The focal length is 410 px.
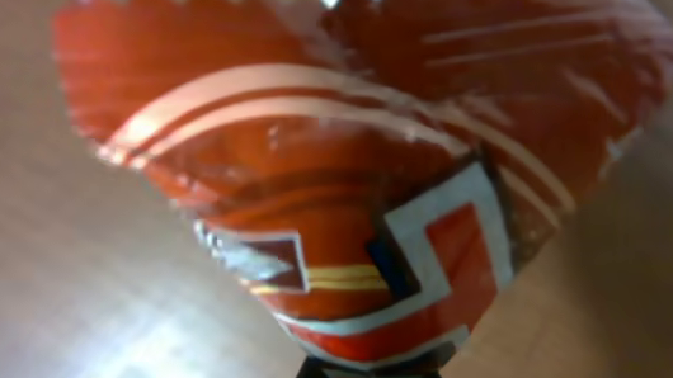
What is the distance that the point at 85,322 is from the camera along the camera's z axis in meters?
0.19

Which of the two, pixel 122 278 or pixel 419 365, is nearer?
pixel 419 365

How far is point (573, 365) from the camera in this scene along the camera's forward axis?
0.21 m

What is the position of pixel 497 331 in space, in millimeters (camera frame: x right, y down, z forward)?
(81, 72, 203)

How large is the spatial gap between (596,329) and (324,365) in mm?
203

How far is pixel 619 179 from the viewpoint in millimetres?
207

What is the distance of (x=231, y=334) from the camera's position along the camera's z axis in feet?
0.64

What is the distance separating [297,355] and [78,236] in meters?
0.12

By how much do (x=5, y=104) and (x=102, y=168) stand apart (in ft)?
0.16

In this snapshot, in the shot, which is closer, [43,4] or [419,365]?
[419,365]

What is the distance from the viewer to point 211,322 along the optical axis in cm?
19.5

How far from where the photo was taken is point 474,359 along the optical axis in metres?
0.20

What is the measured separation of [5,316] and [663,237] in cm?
32.2

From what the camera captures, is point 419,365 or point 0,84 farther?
point 0,84

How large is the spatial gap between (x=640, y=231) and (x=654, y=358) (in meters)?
0.07

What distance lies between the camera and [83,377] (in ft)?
0.63

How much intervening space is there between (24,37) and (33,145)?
0.05m

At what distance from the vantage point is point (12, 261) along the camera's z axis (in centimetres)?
19.0

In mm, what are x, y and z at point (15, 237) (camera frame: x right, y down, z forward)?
(-143, 22, 190)

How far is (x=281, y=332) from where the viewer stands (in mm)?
197

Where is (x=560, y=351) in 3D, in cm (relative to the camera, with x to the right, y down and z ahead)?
(11.5, 8.3, 20.5)
